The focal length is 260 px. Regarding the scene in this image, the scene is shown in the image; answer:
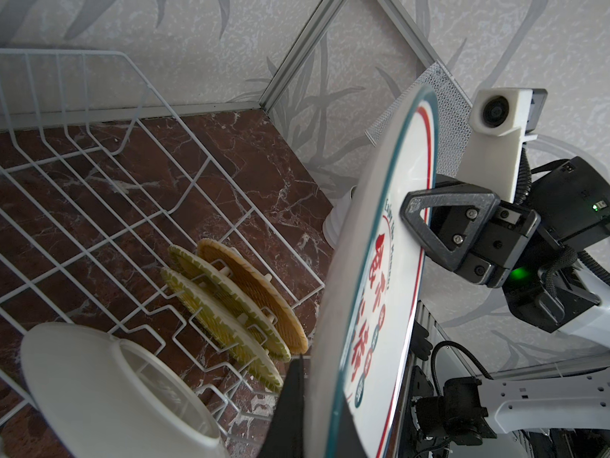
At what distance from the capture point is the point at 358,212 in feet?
0.24

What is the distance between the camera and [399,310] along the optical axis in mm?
206

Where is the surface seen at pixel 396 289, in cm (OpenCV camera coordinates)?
(7.1, 4.4, 19.7)

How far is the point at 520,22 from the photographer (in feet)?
1.56

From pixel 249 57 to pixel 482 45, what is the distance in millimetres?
497

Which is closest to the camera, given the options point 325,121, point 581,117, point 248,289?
point 248,289

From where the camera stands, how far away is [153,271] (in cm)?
34.8

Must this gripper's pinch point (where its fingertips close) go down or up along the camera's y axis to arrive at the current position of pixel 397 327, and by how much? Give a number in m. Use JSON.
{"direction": "down", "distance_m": 0.024}

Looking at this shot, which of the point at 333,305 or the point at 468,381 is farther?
the point at 468,381

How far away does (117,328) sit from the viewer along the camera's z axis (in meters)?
0.29

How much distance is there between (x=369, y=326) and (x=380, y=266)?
1.32 inches

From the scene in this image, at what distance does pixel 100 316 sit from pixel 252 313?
0.19m

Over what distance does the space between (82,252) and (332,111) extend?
2.013ft

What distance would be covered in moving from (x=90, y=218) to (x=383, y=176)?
0.39 meters

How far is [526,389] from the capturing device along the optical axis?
40.0 centimetres

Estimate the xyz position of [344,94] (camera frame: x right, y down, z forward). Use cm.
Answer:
(10.4, -33.1, 67.4)

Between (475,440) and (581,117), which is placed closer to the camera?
(475,440)

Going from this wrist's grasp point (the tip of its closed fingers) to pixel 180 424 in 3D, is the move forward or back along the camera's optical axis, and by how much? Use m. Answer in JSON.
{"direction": "forward", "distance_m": 0.077}

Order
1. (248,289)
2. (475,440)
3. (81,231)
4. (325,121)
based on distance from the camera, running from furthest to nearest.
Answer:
1. (325,121)
2. (475,440)
3. (81,231)
4. (248,289)

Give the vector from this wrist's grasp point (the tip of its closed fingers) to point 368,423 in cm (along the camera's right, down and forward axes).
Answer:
(3.7, 6.7, 6.9)

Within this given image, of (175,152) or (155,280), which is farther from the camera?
(175,152)

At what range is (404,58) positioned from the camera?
581 mm

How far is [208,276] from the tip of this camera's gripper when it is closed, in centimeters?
16.7

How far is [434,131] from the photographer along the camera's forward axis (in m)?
0.16

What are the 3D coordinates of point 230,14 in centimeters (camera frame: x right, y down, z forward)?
(-13.2, -36.1, 46.6)

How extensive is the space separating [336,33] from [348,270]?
728mm

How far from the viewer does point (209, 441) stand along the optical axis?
0.19 m
